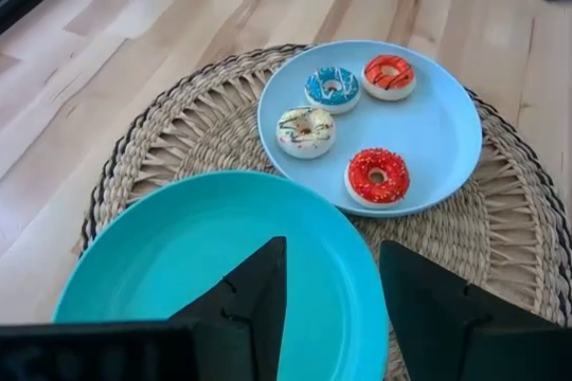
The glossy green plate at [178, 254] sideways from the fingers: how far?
left 10.3 cm
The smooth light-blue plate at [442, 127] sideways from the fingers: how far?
right 11.1 cm
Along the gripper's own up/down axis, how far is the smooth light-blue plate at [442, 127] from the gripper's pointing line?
up 0.6 cm
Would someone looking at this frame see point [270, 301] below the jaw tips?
yes
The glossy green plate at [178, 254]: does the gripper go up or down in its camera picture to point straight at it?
down
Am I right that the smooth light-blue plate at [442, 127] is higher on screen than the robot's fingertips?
yes
